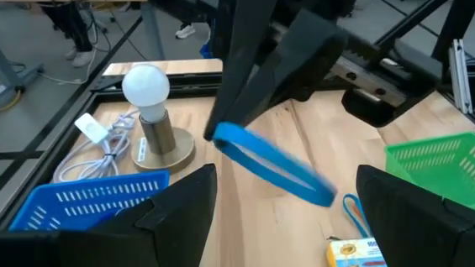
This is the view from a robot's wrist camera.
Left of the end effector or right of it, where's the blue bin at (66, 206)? left
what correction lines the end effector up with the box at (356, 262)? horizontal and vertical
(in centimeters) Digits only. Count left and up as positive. [-8.4, -16.5]
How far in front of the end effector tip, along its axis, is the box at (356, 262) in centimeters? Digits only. 11.8
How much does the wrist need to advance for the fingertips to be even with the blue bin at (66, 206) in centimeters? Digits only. 18.4
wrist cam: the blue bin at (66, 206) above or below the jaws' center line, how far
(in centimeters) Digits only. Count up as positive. -14.5
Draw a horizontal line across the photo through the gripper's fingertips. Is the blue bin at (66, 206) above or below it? below
